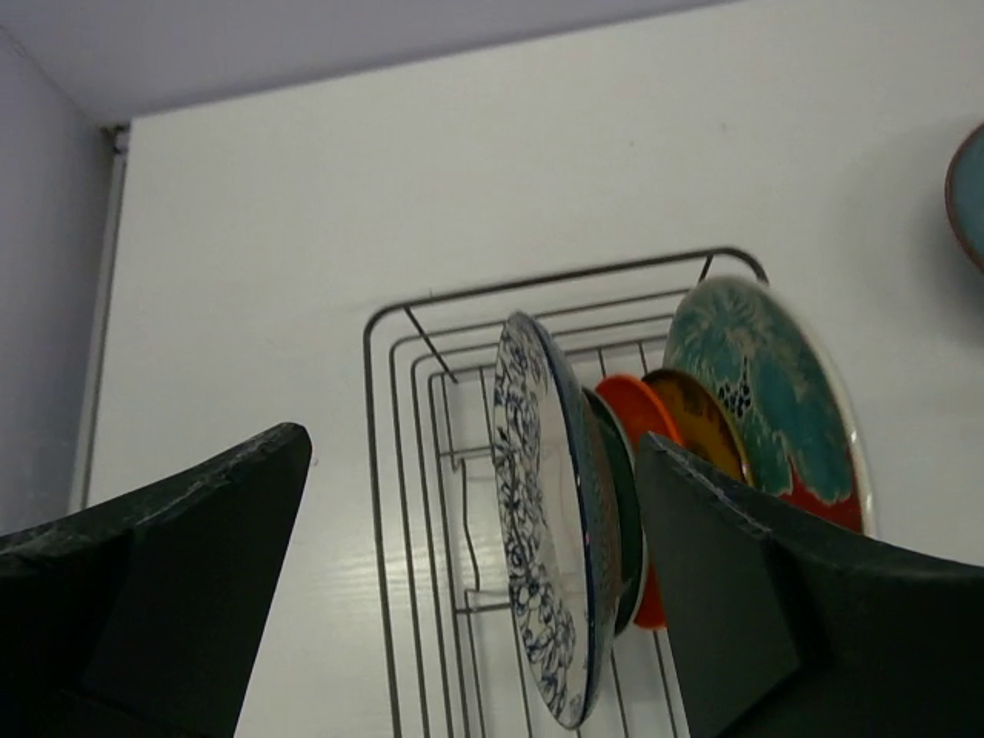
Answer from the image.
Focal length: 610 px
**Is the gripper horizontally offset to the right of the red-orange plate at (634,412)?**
No.

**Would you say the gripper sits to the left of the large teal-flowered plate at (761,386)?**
Yes.

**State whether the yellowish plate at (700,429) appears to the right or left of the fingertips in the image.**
Right.

